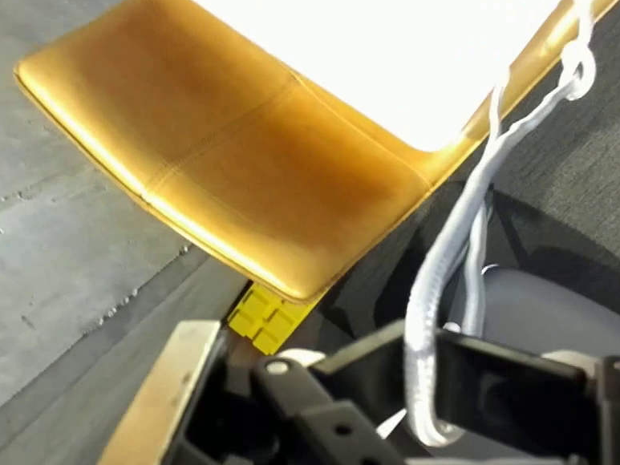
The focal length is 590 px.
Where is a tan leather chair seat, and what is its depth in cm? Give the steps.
Pixel: (255, 163)
Edges: (21, 62), (410, 211)
Span in pixels = √((410 - 21)² + (211 - 62)²) = 417 px
Real span ≈ 41.1 cm
Distance from the camera = focal length · real span / span in pixels = 590 · 41.1 / 417 = 58.2 cm
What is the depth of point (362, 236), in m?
0.594
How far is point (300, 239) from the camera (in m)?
0.553
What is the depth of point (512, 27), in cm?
47.5
